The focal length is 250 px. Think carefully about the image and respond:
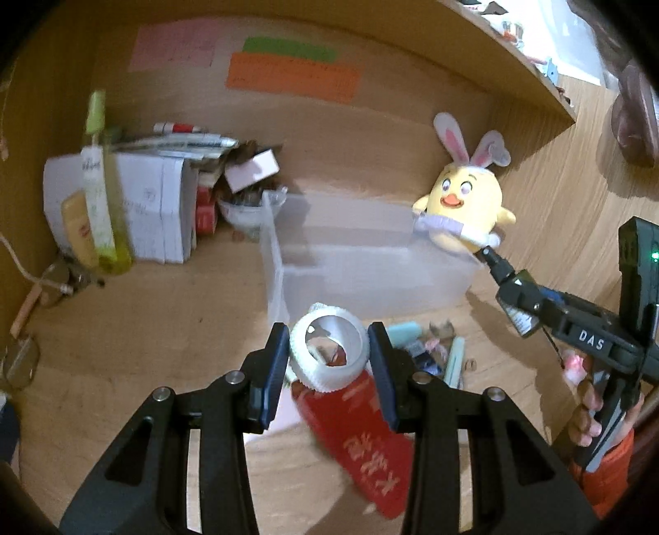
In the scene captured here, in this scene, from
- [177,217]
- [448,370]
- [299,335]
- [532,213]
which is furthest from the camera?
[532,213]

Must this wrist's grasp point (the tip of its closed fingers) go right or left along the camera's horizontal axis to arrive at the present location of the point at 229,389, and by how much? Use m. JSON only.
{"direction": "left", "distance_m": 0.030}

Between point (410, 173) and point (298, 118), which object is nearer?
point (298, 118)

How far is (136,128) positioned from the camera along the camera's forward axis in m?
0.28

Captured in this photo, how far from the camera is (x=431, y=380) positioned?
7.2 cm

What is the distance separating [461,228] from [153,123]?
0.54 meters

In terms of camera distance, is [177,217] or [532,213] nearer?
[177,217]

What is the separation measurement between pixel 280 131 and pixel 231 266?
233 millimetres

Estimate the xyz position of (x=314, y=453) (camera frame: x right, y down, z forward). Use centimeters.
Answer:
(-1.1, 13.8, 14.9)

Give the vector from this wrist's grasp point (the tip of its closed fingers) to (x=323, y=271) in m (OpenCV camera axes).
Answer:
(-0.004, -0.030, 0.077)

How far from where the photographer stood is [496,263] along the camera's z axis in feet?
0.65

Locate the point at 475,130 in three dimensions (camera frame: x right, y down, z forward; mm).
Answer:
(323, -300, 433)

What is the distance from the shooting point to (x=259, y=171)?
326mm

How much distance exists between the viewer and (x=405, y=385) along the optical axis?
0.07 m

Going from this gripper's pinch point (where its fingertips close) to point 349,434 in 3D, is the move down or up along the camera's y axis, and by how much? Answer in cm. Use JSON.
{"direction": "down", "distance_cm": 7.5}

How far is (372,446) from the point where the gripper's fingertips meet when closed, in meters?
0.09

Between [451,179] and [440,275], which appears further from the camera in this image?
[451,179]

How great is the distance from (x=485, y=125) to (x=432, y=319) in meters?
0.47

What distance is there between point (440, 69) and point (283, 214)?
1.345ft

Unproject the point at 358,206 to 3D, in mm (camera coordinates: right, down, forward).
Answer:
(43, -86, 359)

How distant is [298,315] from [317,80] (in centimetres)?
35.4

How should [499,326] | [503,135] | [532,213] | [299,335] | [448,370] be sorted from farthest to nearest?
[503,135]
[532,213]
[499,326]
[448,370]
[299,335]

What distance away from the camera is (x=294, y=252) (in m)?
0.35

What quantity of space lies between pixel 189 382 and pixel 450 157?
1.914 feet

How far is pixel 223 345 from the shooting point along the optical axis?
8.25 inches

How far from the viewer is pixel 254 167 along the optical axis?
0.32 metres

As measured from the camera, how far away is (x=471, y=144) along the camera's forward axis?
453 millimetres
